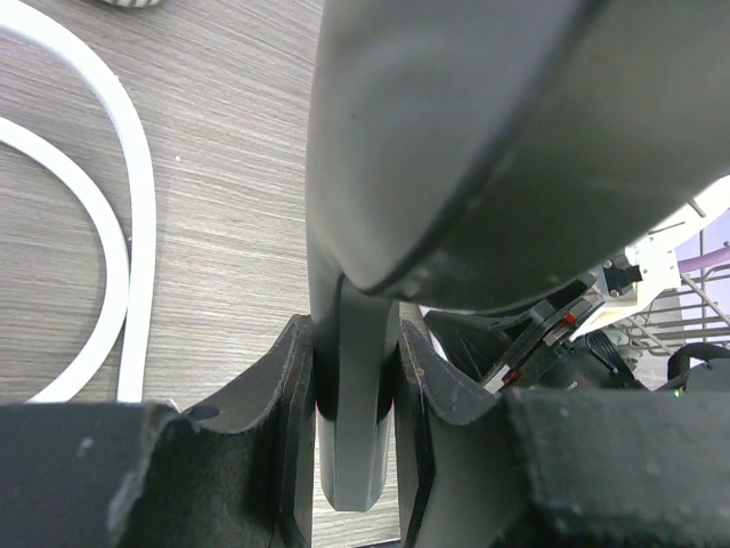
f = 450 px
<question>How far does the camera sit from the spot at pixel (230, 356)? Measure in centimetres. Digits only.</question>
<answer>32.7</answer>
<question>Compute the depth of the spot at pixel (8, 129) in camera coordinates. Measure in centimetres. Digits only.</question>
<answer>27.6</answer>
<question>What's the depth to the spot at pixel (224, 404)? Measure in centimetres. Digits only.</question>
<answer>8.0</answer>
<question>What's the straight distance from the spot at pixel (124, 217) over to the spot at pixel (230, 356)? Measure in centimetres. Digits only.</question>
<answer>12.2</answer>
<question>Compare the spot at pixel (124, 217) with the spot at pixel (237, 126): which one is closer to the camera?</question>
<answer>spot at pixel (124, 217)</answer>
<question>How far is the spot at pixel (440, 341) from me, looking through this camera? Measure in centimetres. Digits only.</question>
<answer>38.0</answer>
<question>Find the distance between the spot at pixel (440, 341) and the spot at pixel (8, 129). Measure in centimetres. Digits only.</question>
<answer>33.8</answer>
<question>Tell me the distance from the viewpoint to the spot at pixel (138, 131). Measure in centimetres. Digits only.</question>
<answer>31.8</answer>
